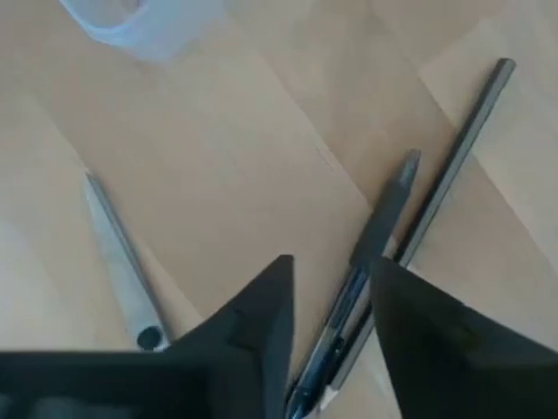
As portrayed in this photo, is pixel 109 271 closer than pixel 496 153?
No

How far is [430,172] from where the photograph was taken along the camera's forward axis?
163 millimetres

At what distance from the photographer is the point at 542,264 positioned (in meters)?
0.163

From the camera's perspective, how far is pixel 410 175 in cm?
16.1

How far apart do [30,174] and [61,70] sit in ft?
0.163

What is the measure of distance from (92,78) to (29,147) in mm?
44

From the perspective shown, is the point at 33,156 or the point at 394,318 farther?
the point at 33,156

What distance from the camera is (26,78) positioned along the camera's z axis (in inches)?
6.85

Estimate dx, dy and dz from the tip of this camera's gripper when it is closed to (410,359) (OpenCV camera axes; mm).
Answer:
(10, 9, -40)

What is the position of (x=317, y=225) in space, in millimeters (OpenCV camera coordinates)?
(18, 7, 170)

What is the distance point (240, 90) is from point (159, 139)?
42 mm

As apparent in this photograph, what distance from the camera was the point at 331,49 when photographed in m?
0.162

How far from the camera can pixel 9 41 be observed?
173mm

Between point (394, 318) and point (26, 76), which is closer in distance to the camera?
point (394, 318)

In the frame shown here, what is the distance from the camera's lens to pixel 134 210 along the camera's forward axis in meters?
0.176

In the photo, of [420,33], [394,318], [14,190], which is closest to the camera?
[394,318]

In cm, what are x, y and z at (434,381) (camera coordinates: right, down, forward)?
(2.5, 2.8, 5.9)

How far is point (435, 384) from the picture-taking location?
0.194 feet

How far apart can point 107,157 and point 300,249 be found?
0.098m

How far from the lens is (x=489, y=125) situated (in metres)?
0.159

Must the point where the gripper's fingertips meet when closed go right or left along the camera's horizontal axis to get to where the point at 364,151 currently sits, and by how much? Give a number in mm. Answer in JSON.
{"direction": "right", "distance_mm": 23}

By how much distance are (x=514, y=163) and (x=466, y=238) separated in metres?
0.038

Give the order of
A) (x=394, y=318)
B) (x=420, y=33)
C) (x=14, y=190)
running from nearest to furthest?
(x=394, y=318), (x=420, y=33), (x=14, y=190)

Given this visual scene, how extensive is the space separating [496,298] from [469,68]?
0.103 m

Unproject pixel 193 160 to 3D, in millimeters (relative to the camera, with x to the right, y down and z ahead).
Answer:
(-38, -22, 172)

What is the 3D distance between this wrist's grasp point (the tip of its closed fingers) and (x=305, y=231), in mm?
63

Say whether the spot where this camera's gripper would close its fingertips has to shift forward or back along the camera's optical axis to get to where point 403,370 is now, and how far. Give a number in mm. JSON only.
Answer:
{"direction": "back", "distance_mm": 36}
